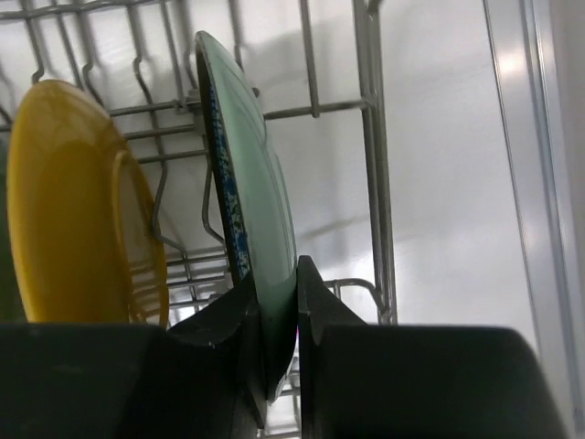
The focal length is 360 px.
[request] What's the depth to the teal plate at column 247, row 183?
(A) 9.4 cm (B) 5.7 cm
[reply] A
[request] How far would I have to move to get from point column 111, row 101 to point column 332, row 304 in a straight line?
(A) 19.4 cm (B) 10.2 cm
[reply] A
[request] How far is point column 117, row 75 from where the picture was taken?
(A) 20.9 cm (B) 61.4 cm (C) 35.8 cm
[reply] A
[request] Let me know the depth of point column 548, row 238.
(A) 25.4 cm (B) 12.9 cm (C) 50.0 cm
[reply] A
[request] Please compute the straight-line distance between the teal plate at column 247, row 183 and point column 548, row 238.
(A) 5.9 cm (B) 12.2 cm (C) 25.1 cm
[reply] C
[request] point column 111, row 101 vs point column 332, row 304, which is further away
(A) point column 111, row 101 (B) point column 332, row 304
[reply] A
[request] From point column 117, row 75, how far is point column 569, row 290?
(A) 34.6 cm (B) 122.8 cm (C) 65.2 cm
[reply] A
[request] Is point column 212, row 205 in excess of 10 cm from the lens?
(A) No (B) Yes
[reply] B
